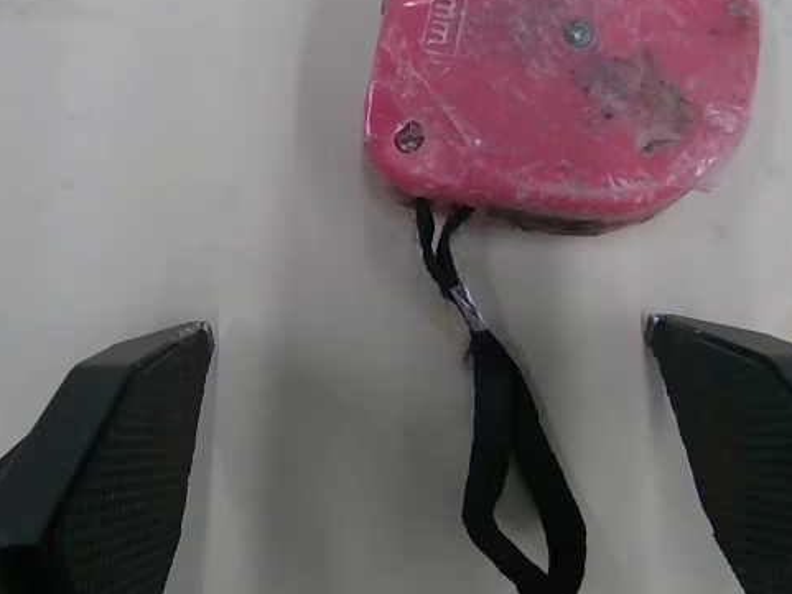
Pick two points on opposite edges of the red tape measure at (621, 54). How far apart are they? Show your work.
Real size ≈ 6.0 cm
Endpoints: (382, 22), (756, 72)
Size in the image = sqrt((756 - 382)^2 + (72 - 22)^2) = 377 px
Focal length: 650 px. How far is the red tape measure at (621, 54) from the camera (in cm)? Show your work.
Distance from the camera = focal length * real size / size in the image = 650 * 6.0 / 377 = 10.3 cm
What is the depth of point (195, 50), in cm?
12.1
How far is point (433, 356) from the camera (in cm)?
10.6
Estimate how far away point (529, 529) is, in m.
0.100
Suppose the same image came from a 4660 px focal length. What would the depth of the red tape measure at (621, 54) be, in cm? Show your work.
Distance from the camera = focal length * real size / size in the image = 4660 * 6.0 / 377 = 74.2 cm
